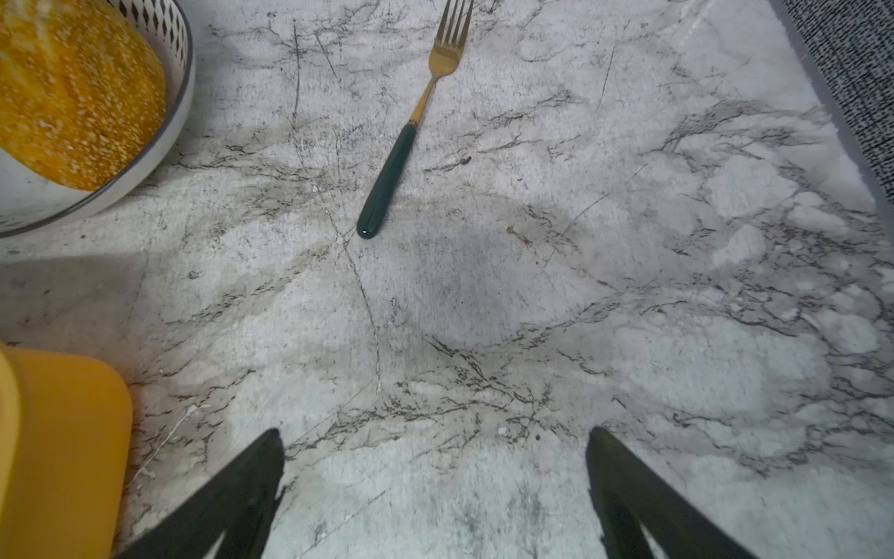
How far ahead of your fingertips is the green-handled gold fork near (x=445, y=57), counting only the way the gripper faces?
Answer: 0.235 m
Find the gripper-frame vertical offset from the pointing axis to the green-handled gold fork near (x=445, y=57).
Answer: up by 0.119 m
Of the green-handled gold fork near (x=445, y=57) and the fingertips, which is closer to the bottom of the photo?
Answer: the fingertips
